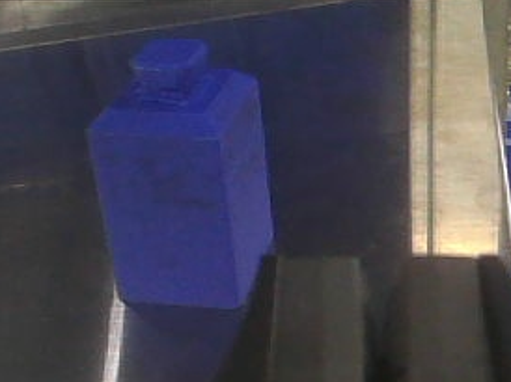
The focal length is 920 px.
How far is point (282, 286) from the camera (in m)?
0.10
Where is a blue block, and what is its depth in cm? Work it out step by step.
Location: (178, 146)
Opposite edges: (167, 39), (192, 304)
Size in the image = √((192 − 167)² + (304 − 39)²) = 266 px
Physical size ≈ 9.3 cm
Distance from the camera = focal length × physical size ÷ size in the image = 920 × 9.3 ÷ 266 = 32.2 cm
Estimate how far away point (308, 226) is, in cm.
36.1
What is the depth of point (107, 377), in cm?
29.3
